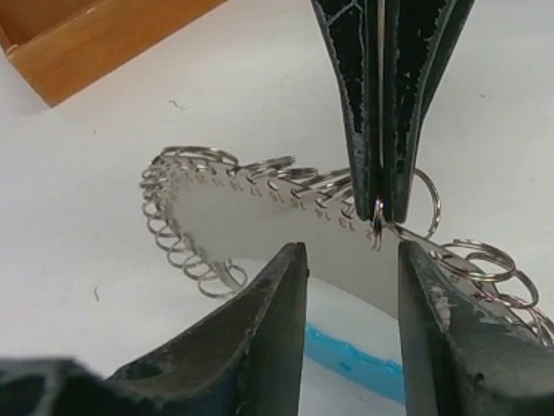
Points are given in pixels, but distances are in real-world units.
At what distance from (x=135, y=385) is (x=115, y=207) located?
30.7 cm

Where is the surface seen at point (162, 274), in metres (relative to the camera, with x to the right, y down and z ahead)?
(-0.060, 0.035, 0.326)

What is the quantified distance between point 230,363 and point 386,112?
0.070 meters

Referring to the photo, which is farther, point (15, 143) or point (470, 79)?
point (15, 143)

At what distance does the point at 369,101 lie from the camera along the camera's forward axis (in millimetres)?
125

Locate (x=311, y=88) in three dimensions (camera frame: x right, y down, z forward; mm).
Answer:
(22, -76, 369)

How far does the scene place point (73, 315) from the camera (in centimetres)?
32.9

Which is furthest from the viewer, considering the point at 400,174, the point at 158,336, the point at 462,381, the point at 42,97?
the point at 42,97

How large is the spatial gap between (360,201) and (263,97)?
0.806 feet

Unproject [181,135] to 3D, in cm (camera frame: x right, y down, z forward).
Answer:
(-5.9, -4.6, 38.0)

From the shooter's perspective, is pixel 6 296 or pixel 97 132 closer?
pixel 6 296

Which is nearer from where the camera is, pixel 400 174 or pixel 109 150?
pixel 400 174

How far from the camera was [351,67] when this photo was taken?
0.121 meters

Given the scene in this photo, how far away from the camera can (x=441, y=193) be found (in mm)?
298

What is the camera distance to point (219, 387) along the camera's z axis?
0.218 ft

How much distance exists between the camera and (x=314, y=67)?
379 mm

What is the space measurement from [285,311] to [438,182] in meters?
0.216

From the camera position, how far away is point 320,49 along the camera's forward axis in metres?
0.386

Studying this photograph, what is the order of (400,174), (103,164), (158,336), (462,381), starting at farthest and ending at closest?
(103,164) > (158,336) > (400,174) > (462,381)

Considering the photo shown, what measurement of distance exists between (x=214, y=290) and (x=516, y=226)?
157 millimetres

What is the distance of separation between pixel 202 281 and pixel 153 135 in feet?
0.391

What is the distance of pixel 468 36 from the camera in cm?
35.3

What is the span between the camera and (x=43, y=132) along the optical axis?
422 mm
